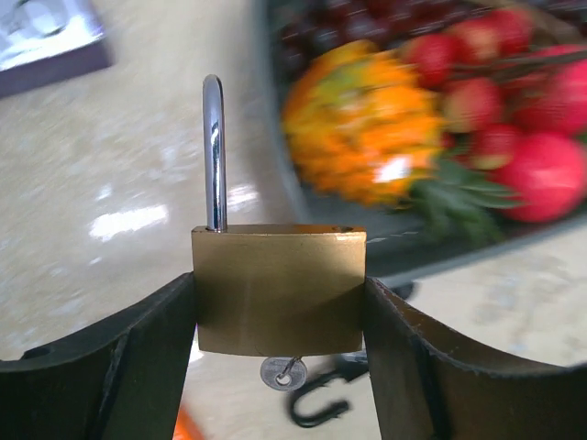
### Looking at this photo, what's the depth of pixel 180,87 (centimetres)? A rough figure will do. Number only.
28

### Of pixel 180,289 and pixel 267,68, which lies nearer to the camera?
pixel 180,289

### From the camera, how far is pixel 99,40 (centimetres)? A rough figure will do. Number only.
23

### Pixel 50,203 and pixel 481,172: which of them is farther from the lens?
pixel 481,172

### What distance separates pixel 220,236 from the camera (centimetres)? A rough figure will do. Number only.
13

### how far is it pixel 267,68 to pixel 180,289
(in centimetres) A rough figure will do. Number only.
17

